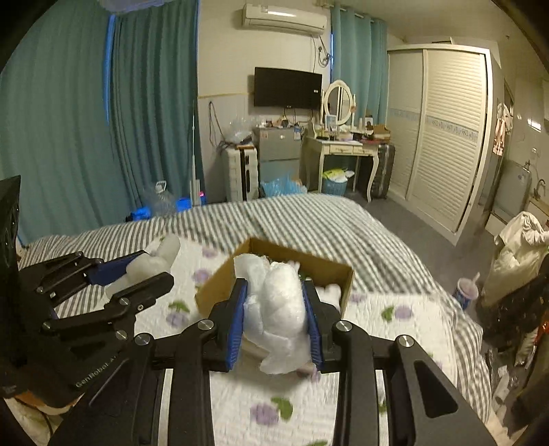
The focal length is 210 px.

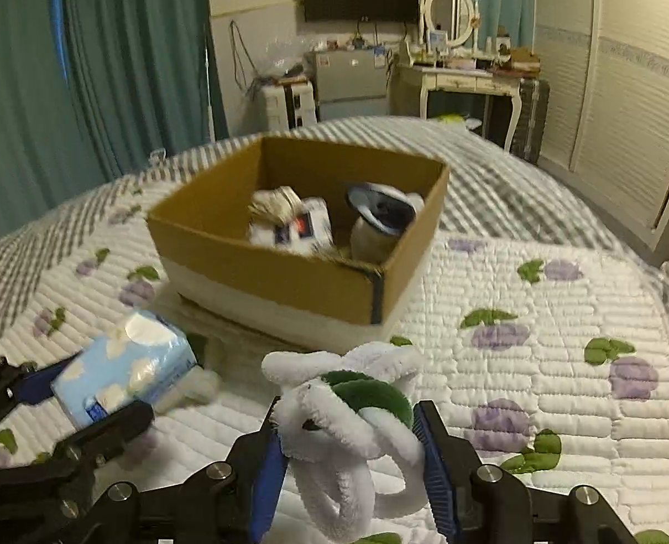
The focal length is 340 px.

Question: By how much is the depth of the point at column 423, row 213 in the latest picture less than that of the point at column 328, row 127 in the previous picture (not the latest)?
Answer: 5.9 feet.

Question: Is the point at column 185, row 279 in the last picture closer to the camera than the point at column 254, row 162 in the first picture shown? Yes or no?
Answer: Yes.

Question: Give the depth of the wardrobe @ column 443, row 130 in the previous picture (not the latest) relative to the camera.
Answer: 4.8 feet.

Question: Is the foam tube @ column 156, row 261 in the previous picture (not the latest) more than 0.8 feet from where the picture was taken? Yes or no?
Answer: No.

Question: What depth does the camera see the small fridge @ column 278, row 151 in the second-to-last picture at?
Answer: 6.0 feet.

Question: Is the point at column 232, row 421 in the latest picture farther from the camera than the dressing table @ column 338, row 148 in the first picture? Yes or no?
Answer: No.

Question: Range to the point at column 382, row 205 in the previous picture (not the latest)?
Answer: 7.4 feet.

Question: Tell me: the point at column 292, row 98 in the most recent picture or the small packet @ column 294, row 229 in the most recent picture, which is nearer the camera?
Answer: The small packet @ column 294, row 229 in the most recent picture.

